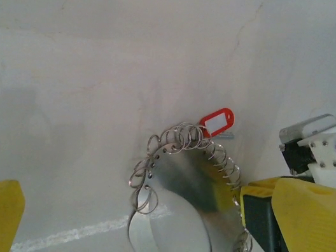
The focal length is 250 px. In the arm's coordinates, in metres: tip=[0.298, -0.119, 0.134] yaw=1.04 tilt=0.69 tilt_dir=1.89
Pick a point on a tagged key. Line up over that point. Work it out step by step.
Tagged key: at (218, 120)
Going straight down, the gripper lands at: (76, 150)
Gap right in the image ≈ 0.146 m
Gap up in the image ≈ 0.020 m
Image right, in the arm's axes = (cos(yaw), sin(yaw)) = (cos(1.04), sin(1.04)) = (0.506, 0.862)
Image up, in the arm's axes = (-sin(yaw), cos(yaw)) = (-0.862, 0.506)
Move = gap right × image right + gap up × image up = 0.146 × (0.506, 0.862) + 0.020 × (-0.862, 0.506) = (0.057, 0.136) m
New position = tip + move = (0.298, -0.119) + (0.057, 0.136) = (0.355, 0.017) m
Length of the move = √(0.057² + 0.136²) = 0.147 m
Lined up before moving (within 0.02 m)? 0.147 ≥ 0.02, so no
